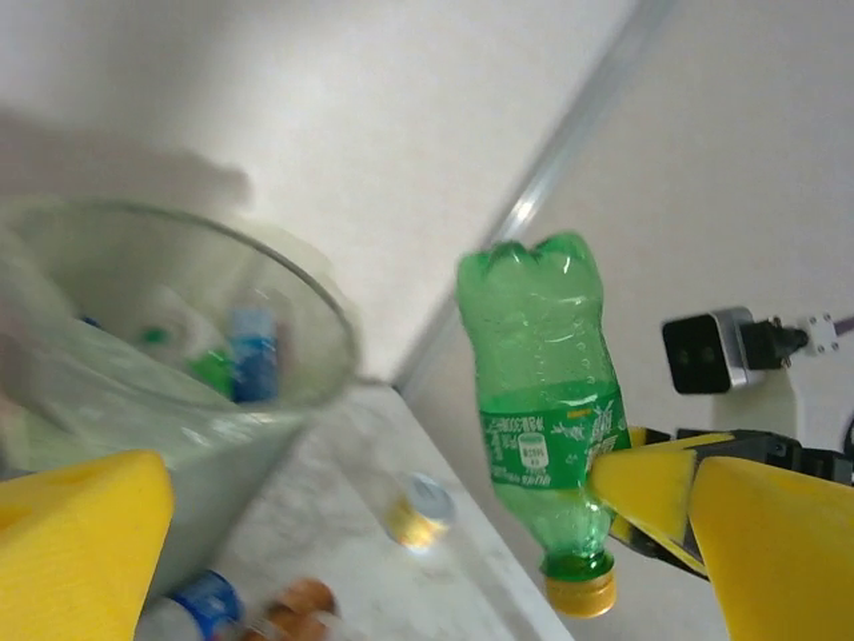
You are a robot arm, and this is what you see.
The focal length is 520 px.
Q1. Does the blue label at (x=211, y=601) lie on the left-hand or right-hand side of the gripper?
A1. left

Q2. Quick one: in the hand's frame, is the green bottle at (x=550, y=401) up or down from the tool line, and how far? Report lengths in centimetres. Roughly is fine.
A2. down 6

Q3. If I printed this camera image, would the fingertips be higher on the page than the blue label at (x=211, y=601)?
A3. yes

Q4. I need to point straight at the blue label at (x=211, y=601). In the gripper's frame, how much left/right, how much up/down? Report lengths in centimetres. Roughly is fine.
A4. left 19, then down 36

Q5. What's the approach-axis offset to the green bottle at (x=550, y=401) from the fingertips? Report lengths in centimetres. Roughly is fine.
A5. 10

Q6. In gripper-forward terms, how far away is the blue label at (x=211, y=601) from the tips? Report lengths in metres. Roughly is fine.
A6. 0.19

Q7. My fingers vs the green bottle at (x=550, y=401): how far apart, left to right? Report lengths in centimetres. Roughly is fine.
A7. right 5

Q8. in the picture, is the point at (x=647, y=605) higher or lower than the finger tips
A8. lower

